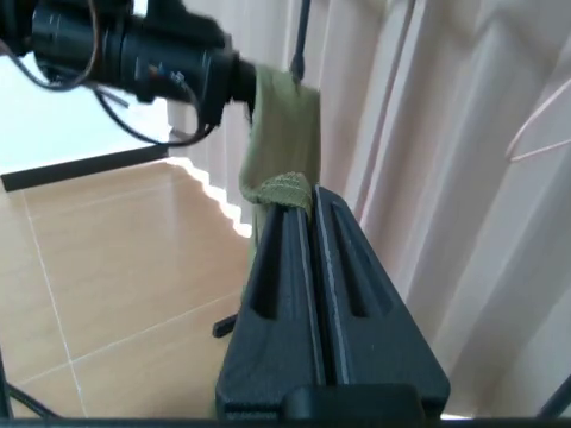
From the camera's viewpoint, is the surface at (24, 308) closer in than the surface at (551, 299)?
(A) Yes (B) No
(B)
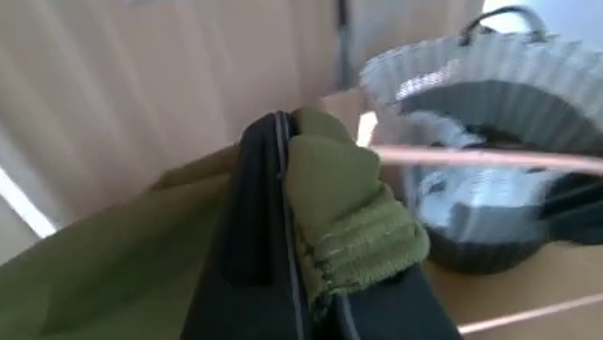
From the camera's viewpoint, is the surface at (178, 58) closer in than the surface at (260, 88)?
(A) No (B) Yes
(B)
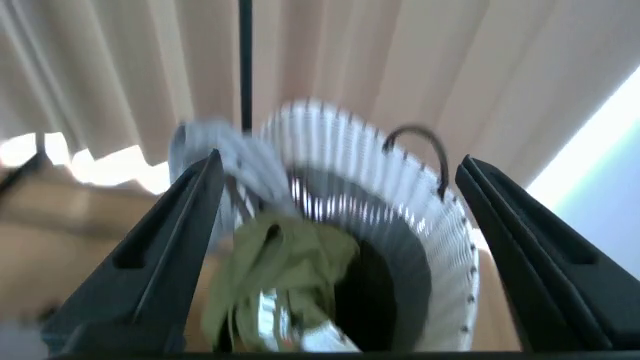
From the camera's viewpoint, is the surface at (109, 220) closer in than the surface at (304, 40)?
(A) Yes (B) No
(B)
